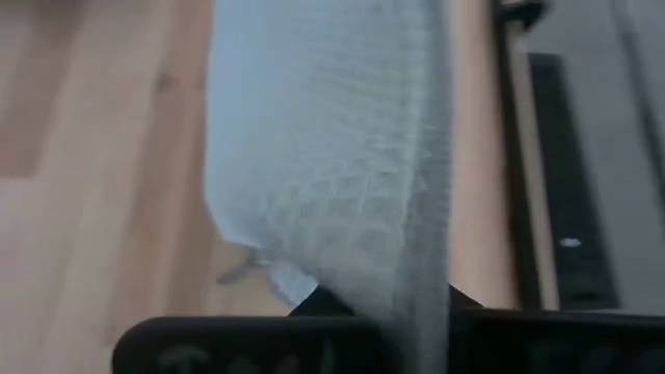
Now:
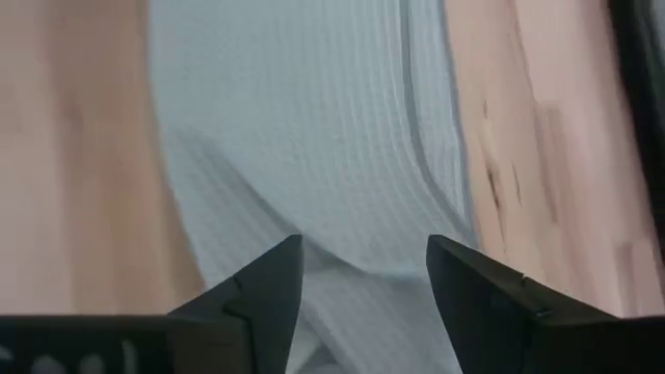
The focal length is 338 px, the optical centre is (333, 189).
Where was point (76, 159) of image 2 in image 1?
[136, 217]
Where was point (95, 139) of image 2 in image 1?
[148, 208]
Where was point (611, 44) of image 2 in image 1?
[503, 197]
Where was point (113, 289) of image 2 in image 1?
[132, 292]
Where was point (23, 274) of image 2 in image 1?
[93, 273]
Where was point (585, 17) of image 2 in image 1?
[483, 175]
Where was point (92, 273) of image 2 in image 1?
[125, 280]
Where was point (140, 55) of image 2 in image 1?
[184, 167]
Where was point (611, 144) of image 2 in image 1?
[490, 269]
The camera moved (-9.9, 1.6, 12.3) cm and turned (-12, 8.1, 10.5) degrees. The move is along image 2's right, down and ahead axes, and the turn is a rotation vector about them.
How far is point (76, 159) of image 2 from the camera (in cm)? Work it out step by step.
In image 1: (136, 217)
Lens distortion: small
With the camera's turn undone = (136, 217) rotated by (12, -8.1, -10.5) degrees = (71, 189)
Disparity in y = 189 - 159 = 30 px
Pixels from centre = 189 - 189 = 0 px
Depth = (focal length * move down - pixels from centre * move ahead) / disparity = (338 * 1.6 - 0 * 12.3) / 30 = (540.8 - 0) / 30 = 540.8 / 30 = 18.0 cm
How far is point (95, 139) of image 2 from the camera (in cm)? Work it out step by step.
In image 1: (148, 208)
Lens distortion: small
With the camera's turn undone = (148, 208) rotated by (12, -8.1, -10.5) degrees = (81, 177)
Disparity in y = 177 - 139 = 38 px
Pixels from centre = 177 - 189 = -12 px
Depth = (focal length * move down - pixels from centre * move ahead) / disparity = (338 * 1.6 - (-12) * 12.3) / 38 = (540.8 - (-147.6)) / 38 = 688.4 / 38 = 18.1 cm
